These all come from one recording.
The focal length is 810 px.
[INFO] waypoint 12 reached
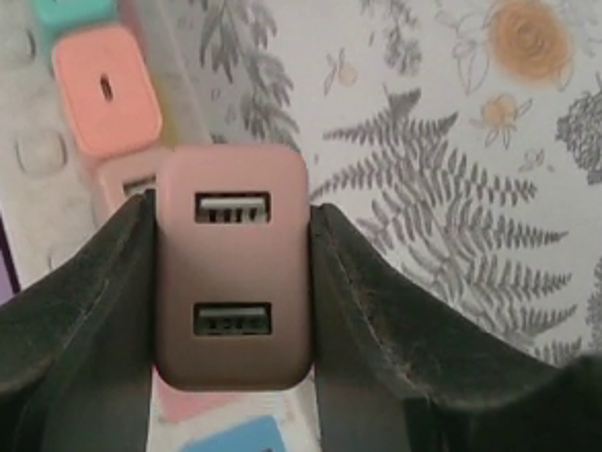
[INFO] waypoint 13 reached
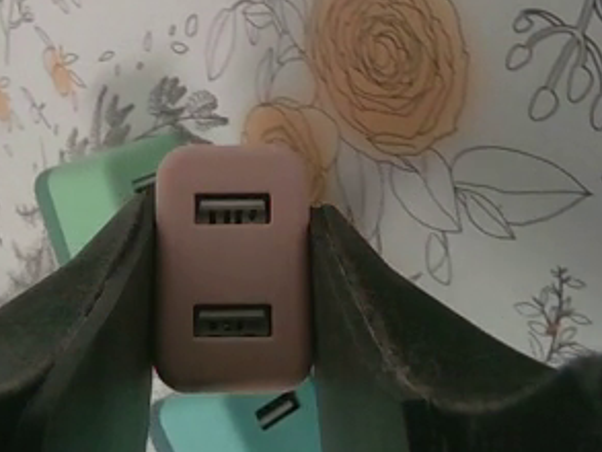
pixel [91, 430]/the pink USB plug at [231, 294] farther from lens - The pink USB plug at [231, 294]
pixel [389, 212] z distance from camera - 16 cm
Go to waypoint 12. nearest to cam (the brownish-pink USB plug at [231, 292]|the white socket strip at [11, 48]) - The brownish-pink USB plug
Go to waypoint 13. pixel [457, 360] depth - 8 cm
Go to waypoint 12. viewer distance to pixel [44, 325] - 9 cm
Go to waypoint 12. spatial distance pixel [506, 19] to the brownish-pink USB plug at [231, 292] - 28 cm
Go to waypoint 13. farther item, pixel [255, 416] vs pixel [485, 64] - Pixel [255, 416]
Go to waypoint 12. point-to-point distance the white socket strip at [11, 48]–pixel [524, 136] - 22 cm
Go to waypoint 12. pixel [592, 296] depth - 35 cm
